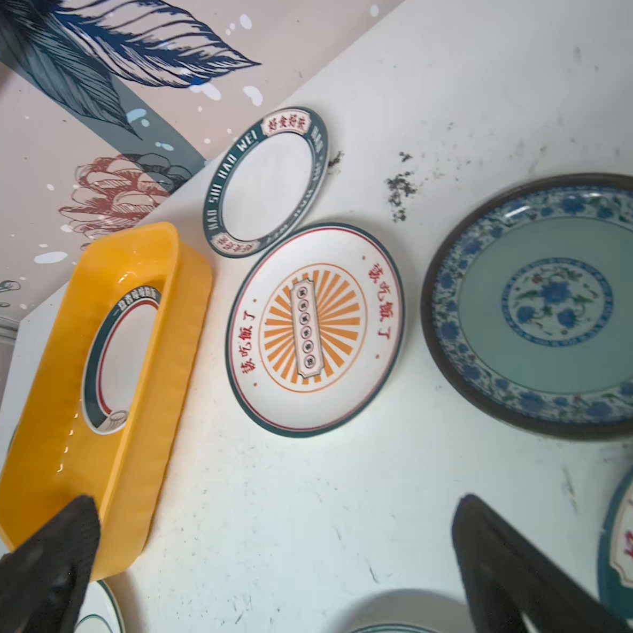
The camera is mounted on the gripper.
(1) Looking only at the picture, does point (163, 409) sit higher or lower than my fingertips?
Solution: In the picture, point (163, 409) appears higher than the fingertips.
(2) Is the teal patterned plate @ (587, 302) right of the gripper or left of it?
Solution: Confirmed: right.
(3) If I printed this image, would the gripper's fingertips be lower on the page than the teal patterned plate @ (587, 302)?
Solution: Yes.
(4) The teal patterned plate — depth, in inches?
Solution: About 8.4 inches from the camera.
